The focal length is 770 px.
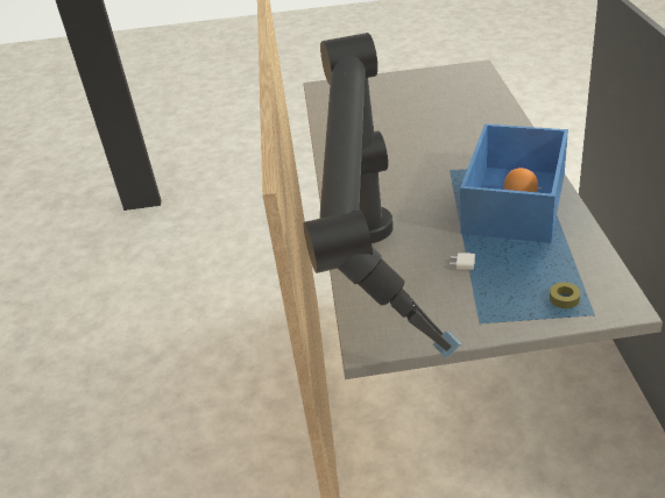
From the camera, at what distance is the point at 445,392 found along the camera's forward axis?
8.340ft

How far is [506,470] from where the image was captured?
2261 millimetres

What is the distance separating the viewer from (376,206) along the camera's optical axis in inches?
66.44

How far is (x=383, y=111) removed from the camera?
88.11 inches

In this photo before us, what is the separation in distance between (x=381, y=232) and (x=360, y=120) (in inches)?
13.80

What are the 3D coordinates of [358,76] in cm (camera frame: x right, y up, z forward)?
(5.0, 33.0, 147.0)

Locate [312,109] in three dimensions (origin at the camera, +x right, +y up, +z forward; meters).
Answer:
(-0.057, 0.413, 2.291)

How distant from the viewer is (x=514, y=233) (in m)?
1.654

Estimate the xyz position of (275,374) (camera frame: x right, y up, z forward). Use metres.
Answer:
(-0.199, -0.440, 2.708)

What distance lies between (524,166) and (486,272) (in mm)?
422

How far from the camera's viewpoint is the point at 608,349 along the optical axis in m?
2.614

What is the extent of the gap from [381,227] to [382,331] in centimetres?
30.4

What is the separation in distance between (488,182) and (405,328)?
55.7cm

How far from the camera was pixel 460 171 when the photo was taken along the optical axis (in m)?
1.918

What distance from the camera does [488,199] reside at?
1626 mm

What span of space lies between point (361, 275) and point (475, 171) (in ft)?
2.025

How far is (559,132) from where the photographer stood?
1.793m
